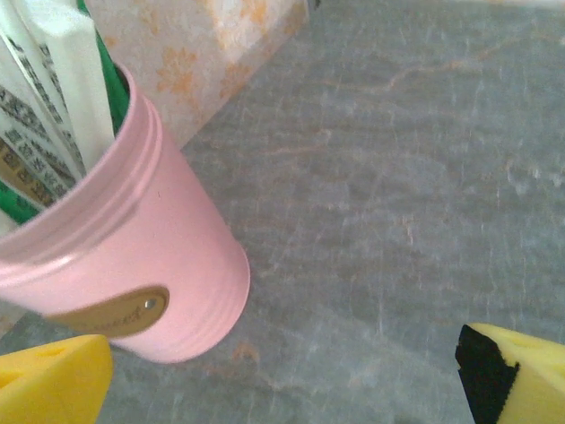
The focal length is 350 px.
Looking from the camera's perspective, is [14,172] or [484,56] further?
[484,56]

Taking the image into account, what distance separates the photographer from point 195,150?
34.0 cm

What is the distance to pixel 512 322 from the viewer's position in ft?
0.673

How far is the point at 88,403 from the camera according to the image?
0.276 feet

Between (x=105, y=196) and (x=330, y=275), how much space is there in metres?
0.163

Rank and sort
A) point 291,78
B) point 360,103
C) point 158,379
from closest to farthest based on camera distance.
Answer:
point 158,379 → point 360,103 → point 291,78

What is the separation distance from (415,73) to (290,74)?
0.415 ft

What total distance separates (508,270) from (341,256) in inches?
4.11

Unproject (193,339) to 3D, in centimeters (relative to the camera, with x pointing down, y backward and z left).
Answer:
(7.6, -21.0, 5.4)

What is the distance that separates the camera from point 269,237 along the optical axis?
0.883 feet

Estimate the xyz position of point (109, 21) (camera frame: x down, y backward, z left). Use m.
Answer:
(-0.160, -0.293, 0.145)

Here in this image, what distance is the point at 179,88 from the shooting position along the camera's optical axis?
1.236 feet

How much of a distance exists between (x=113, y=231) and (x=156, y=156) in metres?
0.034

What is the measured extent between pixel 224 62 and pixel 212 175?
6.85 inches

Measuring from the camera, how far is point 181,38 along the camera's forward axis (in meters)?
0.355

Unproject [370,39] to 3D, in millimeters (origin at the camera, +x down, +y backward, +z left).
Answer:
(-188, -384, -96)

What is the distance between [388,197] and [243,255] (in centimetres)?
11.7

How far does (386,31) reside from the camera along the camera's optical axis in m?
0.386

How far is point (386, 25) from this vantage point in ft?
1.290

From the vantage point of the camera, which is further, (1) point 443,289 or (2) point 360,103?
(2) point 360,103

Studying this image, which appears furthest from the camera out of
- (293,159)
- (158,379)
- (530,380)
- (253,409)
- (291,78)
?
(291,78)

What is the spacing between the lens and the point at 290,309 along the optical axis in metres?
0.235

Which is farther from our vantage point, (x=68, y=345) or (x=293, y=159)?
(x=293, y=159)
